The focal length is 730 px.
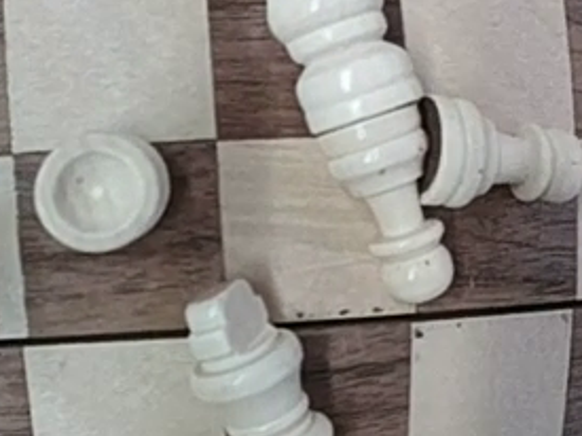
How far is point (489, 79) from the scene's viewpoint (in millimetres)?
115

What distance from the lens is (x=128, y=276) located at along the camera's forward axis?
106 millimetres

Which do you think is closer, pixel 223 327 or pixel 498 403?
pixel 223 327

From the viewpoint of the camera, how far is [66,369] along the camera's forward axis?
0.105 m

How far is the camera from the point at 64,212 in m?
0.075

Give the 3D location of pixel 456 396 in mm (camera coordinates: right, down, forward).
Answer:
(28, 29, 118)

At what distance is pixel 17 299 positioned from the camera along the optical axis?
4.06 inches

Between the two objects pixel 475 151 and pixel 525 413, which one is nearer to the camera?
pixel 475 151

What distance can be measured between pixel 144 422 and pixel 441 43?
0.076 m

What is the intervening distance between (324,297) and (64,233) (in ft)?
0.160

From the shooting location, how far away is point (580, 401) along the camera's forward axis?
0.123 m

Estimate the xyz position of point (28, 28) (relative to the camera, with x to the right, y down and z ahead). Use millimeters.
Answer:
(-38, -29, 101)

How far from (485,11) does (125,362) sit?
3.18 inches

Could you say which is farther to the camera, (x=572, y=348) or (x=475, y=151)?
(x=572, y=348)

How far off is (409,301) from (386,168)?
20 mm

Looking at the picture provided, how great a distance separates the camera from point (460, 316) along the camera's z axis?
117 millimetres

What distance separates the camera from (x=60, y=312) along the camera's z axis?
0.105m

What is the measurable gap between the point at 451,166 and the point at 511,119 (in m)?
0.024

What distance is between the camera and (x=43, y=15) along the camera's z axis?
10.2cm

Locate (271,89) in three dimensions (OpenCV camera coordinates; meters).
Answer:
(-0.003, -0.019, 0.109)
